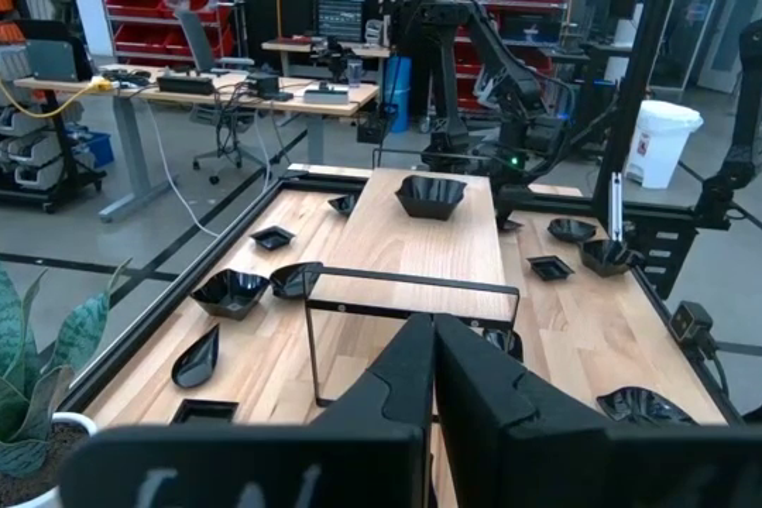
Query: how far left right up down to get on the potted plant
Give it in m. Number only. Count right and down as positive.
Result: [-0.294, +0.185]
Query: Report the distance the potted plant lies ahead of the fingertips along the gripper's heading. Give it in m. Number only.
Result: 0.172
